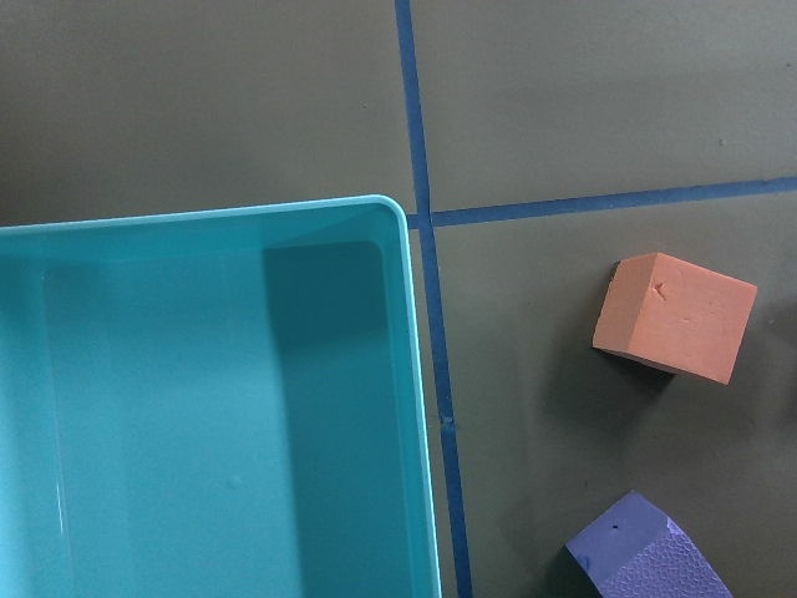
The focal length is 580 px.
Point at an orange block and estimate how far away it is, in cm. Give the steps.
Location: (674, 317)
Edge pixels: (657, 368), (691, 265)
Apparent size = √((691 - 657)² + (368 - 265)²) = 108 px
Actual size ≈ 6.3 cm
Depth = focal length · actual size / apparent size = 580 · 6.3 / 108 = 33.8 cm
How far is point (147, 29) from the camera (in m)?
0.380
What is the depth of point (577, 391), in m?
0.392
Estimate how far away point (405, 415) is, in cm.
35.8
